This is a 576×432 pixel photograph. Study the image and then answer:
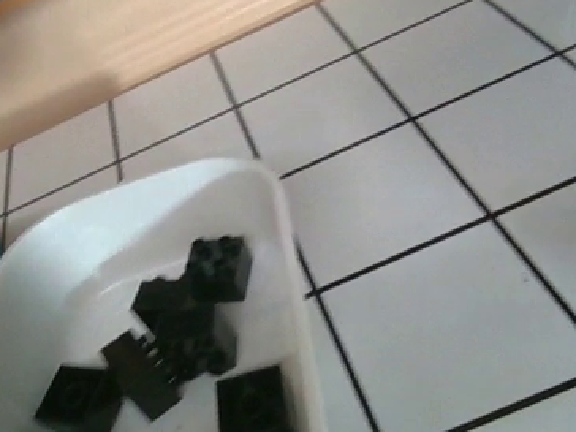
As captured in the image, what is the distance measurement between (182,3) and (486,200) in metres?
0.321

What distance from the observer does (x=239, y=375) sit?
10.91 inches

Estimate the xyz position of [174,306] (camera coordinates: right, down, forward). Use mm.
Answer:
(-57, 45, 309)

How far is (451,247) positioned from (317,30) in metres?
0.264

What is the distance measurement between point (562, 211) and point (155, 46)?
368 millimetres

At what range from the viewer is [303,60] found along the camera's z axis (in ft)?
1.631

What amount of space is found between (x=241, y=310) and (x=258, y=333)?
2.0cm

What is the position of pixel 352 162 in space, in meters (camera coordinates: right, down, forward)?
(0.039, -0.033, 0.396)

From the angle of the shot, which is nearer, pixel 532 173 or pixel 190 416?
pixel 190 416

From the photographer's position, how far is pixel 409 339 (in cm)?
29.6

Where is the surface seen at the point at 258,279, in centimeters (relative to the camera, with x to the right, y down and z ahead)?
(-1.7, 3.5, 34.6)

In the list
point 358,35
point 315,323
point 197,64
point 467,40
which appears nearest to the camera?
point 315,323

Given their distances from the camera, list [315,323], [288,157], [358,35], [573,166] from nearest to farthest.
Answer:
1. [315,323]
2. [573,166]
3. [288,157]
4. [358,35]

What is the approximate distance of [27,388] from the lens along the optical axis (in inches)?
12.09

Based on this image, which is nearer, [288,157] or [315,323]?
[315,323]

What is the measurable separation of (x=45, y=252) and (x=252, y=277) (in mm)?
117

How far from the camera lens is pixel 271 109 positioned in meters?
0.464

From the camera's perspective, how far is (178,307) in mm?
308

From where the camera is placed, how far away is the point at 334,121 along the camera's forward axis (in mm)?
432

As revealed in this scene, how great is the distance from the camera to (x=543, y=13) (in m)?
0.444

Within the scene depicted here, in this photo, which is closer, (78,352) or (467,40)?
(78,352)

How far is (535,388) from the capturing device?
0.262 meters

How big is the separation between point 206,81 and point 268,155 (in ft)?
0.427
